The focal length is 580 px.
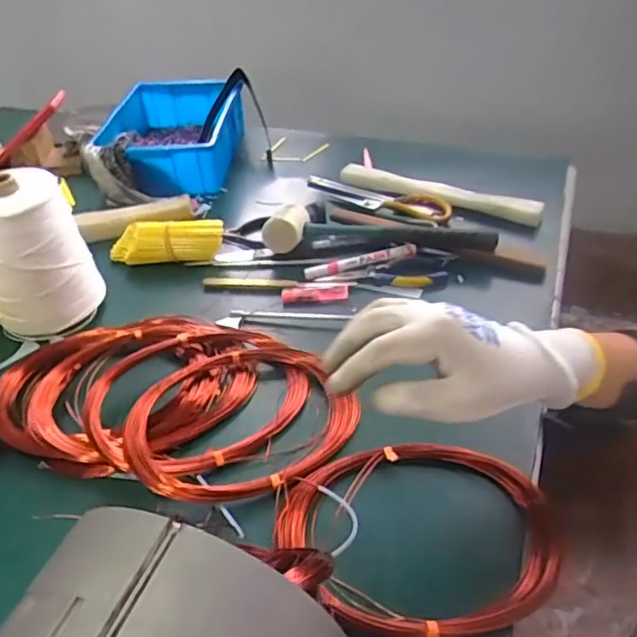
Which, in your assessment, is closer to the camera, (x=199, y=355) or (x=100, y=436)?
(x=100, y=436)

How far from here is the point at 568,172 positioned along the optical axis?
948mm

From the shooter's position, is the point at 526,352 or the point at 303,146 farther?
the point at 303,146

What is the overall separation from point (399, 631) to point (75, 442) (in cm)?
31.3

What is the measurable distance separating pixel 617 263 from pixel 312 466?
3.948 feet

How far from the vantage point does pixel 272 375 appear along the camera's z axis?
616mm

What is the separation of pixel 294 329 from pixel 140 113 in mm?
678

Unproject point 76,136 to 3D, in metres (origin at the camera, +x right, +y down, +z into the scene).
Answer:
(-0.419, -0.316, 1.013)

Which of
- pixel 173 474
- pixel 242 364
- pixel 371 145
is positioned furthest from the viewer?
pixel 371 145

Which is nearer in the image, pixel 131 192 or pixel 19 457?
pixel 19 457

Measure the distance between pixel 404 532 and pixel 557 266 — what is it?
1.360 ft

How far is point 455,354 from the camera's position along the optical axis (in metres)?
0.36

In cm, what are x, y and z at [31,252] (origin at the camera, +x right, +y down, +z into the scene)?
(-29.9, -6.9, 60.8)

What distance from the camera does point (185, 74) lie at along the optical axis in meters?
2.07

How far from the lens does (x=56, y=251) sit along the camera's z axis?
0.63m

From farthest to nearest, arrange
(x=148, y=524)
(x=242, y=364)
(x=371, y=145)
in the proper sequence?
(x=371, y=145), (x=242, y=364), (x=148, y=524)

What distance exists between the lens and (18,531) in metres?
0.47

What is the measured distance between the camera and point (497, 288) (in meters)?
0.72

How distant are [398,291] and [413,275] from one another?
0.151 ft

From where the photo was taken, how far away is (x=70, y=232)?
63.9cm

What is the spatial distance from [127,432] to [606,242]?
125.3cm

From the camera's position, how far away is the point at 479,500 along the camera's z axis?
0.48 m

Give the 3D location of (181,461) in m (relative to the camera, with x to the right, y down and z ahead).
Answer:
(-0.119, 0.125, 0.508)
